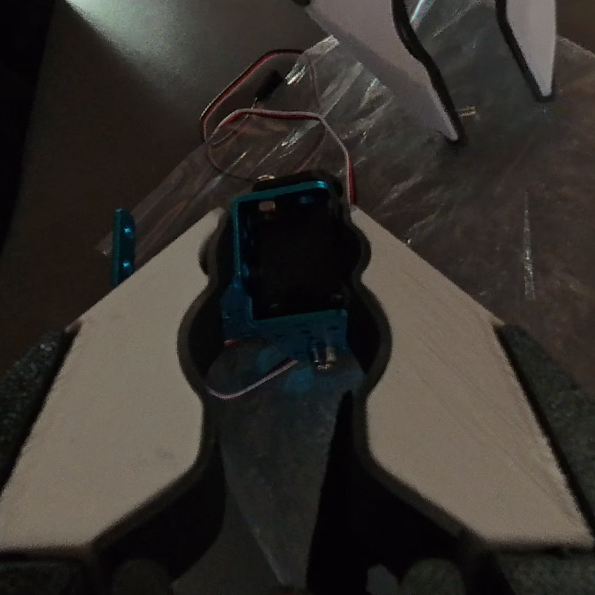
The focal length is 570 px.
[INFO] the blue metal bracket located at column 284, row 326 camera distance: 14.0 centimetres
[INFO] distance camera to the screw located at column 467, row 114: 19.1 centimetres
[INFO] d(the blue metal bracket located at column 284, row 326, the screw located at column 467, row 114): 10.6 centimetres
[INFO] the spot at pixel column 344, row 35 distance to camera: 17.1 centimetres
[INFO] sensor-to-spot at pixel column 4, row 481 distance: 7.0 centimetres
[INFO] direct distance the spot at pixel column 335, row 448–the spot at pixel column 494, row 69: 13.8 centimetres
